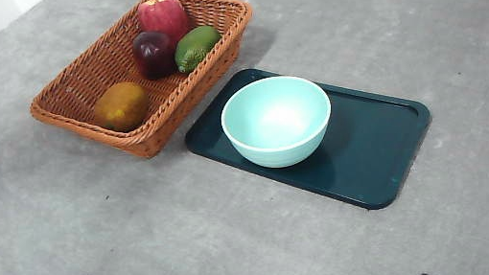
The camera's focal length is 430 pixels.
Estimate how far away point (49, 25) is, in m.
0.795
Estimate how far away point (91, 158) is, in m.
0.558
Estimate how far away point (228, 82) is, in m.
0.606
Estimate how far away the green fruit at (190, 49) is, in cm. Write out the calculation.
Physical span: about 7.3 cm
Endpoints: (176, 64), (213, 28)
Span in the image = sqrt((213 - 176)^2 + (64 - 28)^2) = 52 px
Depth = focal length * physical span / span in the image = 430 * 7.3 / 52 = 60.4 cm
